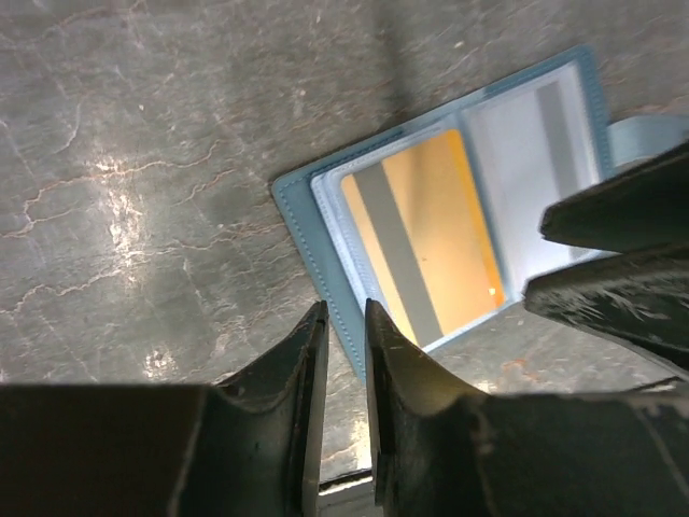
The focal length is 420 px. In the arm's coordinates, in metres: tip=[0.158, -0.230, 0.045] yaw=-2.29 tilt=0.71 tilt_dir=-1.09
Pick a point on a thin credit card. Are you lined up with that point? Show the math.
Thin credit card: pixel (412, 201)
Where the gripper would land if it went straight down: (321, 288)
Gap right in the image ≈ 0.038 m
Gap up in the image ≈ 0.037 m
Image right, in the arm's axes = (cos(yaw), sin(yaw)) = (cos(-2.29), sin(-2.29)) = (-0.659, -0.752)
Image up, in the arm's axes = (-sin(yaw), cos(yaw)) = (0.752, -0.659)
Move = gap right × image right + gap up × image up = 0.038 × (-0.659, -0.752) + 0.037 × (0.752, -0.659) = (0.003, -0.053) m
New position = tip + move = (0.158, -0.230) + (0.003, -0.053) = (0.161, -0.283) m
Length of the move = √(0.003² + (-0.053)²) = 0.053 m
Lined up (within 0.02 m)? 0.053 ≥ 0.02, so no
